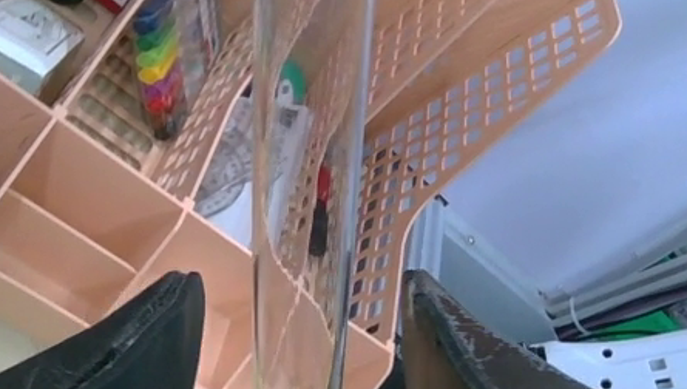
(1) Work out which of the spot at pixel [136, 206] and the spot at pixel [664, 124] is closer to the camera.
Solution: The spot at pixel [136, 206]
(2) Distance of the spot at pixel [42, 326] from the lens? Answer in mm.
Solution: Approx. 341 mm
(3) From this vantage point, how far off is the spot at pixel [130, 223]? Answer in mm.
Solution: Approx. 359 mm
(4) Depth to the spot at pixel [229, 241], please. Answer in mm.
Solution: Approx. 363 mm
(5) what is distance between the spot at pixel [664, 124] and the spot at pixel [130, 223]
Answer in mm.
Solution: Approx. 471 mm
